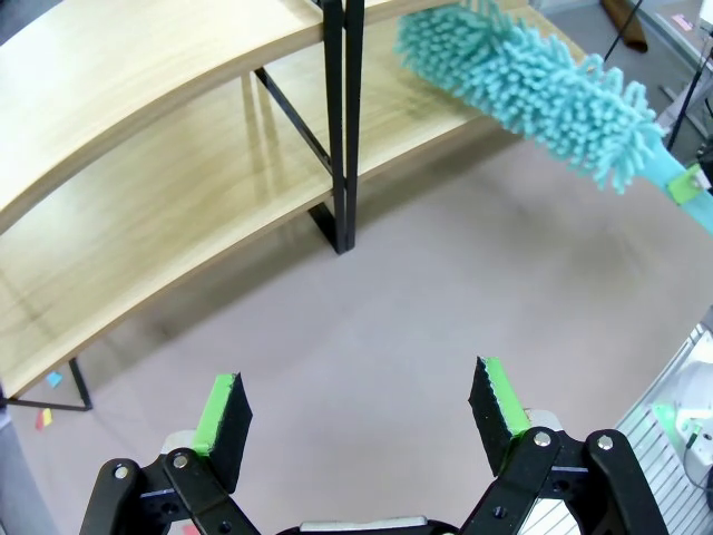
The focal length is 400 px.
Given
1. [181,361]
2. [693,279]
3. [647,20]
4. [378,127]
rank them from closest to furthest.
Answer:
1. [378,127]
2. [181,361]
3. [693,279]
4. [647,20]

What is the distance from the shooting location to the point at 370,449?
434mm

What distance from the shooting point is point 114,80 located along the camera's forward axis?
17.1cm

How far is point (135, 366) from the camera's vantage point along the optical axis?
456 mm

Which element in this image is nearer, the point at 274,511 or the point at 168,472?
the point at 168,472

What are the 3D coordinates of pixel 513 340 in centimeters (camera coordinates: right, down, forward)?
(19.5, 8.3, 47.5)

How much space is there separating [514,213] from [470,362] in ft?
0.712

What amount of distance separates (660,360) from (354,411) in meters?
0.448

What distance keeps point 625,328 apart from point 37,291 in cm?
72.3

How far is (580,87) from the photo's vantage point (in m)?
0.281

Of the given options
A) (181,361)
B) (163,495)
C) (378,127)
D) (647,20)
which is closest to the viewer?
(163,495)

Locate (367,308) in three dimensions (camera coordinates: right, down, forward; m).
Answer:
(0.013, 0.041, 0.485)

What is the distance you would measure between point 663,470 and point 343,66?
32.37 inches

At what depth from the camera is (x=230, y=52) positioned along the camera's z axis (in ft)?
0.575

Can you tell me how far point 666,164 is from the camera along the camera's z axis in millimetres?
266

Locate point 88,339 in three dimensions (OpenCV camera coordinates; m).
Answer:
(-0.241, 0.059, 0.306)

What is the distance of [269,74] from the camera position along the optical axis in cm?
39.9

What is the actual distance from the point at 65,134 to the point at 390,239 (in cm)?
40.3

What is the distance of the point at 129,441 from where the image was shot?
42.5 centimetres

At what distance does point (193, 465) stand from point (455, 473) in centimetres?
41.6

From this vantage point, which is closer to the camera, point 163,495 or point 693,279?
point 163,495

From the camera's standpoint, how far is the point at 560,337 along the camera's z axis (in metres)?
0.477
